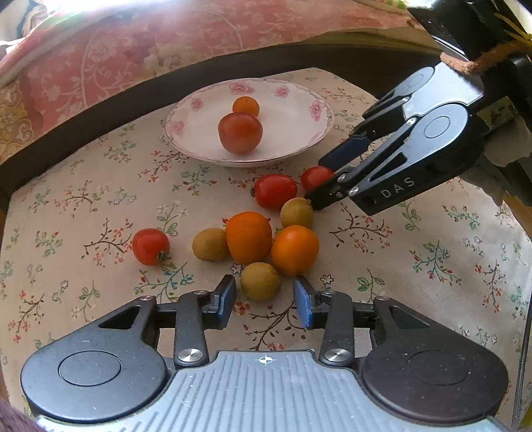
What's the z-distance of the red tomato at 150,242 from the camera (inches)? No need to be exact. 7
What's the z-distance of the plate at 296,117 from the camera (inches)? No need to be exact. 11
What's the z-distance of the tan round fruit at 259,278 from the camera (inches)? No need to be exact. 6
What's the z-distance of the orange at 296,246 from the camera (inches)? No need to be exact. 6
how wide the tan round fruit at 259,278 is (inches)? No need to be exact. 1
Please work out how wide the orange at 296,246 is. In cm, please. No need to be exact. 3
